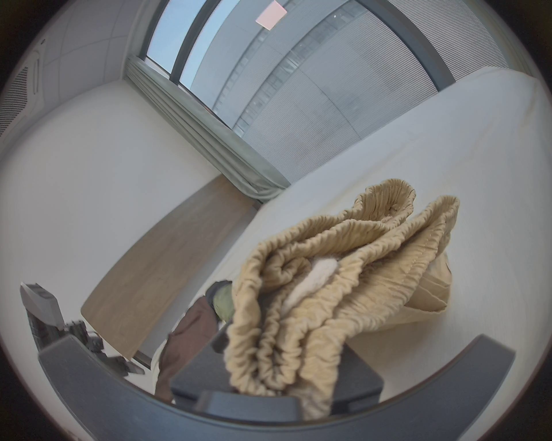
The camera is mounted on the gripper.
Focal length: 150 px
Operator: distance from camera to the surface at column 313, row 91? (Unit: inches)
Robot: 29.0 inches.
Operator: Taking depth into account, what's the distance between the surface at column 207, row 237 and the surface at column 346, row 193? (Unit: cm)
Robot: 88.4 centimeters.
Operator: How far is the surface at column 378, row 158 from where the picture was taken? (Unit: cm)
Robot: 39.9 centimeters.
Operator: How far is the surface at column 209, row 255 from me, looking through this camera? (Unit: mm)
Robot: 915 millimeters.
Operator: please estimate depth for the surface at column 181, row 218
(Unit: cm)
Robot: 90.0 centimeters.
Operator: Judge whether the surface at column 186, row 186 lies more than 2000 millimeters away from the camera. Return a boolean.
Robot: False
